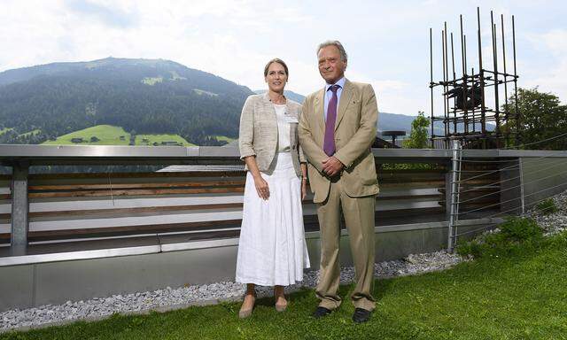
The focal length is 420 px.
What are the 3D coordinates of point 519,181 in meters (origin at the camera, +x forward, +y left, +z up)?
(7.15, -4.04, -0.19)

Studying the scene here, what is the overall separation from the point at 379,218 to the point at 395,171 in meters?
0.82

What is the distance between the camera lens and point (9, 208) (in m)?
4.71

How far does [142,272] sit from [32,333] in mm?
1317

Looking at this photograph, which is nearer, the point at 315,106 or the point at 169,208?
the point at 315,106

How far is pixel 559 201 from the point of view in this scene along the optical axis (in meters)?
7.57

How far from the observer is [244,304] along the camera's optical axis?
349cm

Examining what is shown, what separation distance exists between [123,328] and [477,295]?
3110mm

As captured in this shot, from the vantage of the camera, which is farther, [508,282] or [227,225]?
[227,225]

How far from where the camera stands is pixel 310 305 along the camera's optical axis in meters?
3.71

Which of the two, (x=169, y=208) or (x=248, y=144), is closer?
(x=248, y=144)

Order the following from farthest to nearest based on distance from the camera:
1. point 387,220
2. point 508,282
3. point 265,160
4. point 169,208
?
1. point 387,220
2. point 169,208
3. point 508,282
4. point 265,160

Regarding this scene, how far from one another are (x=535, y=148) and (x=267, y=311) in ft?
64.4

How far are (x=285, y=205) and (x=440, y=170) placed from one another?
462 cm

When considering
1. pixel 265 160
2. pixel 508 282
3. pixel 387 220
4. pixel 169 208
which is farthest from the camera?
pixel 387 220

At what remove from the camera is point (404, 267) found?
5.45 metres

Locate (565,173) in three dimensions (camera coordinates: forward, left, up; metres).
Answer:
(8.04, -5.43, -0.08)

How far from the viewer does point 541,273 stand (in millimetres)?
4441

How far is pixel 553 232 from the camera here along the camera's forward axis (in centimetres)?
600

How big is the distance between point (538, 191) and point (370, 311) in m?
5.64

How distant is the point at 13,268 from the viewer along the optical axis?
13.1ft

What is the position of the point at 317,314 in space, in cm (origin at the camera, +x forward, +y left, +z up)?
(335, -27, -116)

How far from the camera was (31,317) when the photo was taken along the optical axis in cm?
382
